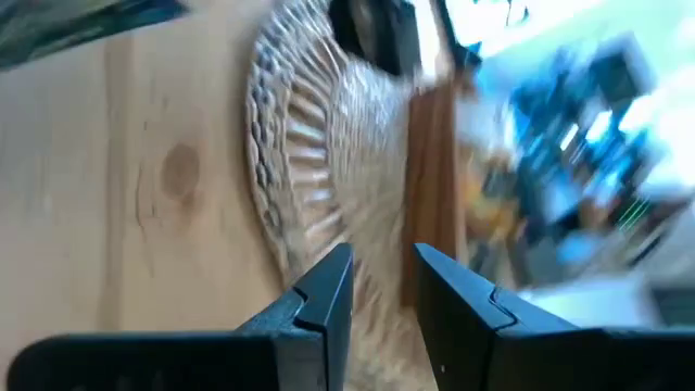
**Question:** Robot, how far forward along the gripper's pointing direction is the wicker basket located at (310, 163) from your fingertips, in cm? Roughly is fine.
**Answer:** 13

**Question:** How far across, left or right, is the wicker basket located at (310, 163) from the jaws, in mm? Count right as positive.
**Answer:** -40

